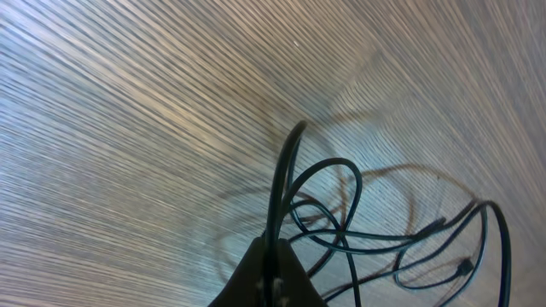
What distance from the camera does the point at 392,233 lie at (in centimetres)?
22.1

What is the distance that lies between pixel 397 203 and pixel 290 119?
0.116 metres

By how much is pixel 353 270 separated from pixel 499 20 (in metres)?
0.200

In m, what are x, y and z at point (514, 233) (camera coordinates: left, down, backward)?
(-0.251, 0.082, -0.286)

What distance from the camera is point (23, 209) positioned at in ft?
0.416

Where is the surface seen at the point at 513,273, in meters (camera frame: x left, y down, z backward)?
(-0.284, 0.141, -0.325)

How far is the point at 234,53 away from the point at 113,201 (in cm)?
9.5

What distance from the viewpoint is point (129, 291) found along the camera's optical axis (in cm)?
16.3

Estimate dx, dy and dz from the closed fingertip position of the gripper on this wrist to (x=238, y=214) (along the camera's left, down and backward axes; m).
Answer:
(0.020, 0.002, -0.070)

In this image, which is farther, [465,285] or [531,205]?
[465,285]

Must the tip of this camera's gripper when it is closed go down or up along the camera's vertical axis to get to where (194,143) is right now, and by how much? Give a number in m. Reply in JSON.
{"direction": "up", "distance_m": 0.039}

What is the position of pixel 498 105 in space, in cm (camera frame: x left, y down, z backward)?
(-16.4, -3.6, -20.0)

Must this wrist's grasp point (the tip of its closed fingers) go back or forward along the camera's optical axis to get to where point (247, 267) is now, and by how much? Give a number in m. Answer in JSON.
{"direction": "back", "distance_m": 0.025}

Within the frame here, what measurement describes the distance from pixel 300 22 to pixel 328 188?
100 mm

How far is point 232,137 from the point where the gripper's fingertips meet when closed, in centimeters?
6.9

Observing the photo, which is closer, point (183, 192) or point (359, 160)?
point (183, 192)

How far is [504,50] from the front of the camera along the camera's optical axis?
181 mm

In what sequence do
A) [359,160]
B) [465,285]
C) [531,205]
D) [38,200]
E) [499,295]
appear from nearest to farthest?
[38,200] → [359,160] → [531,205] → [465,285] → [499,295]

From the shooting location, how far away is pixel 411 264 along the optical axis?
0.812 ft

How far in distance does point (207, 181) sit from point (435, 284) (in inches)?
10.37

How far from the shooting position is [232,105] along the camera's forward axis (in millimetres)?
138

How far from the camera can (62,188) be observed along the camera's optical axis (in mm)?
129

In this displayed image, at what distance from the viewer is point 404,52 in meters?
0.157

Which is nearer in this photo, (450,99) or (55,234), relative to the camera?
(55,234)

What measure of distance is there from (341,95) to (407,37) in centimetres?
4.9

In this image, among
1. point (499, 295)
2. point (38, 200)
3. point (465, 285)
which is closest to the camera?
point (38, 200)

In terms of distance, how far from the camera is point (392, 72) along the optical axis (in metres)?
0.160
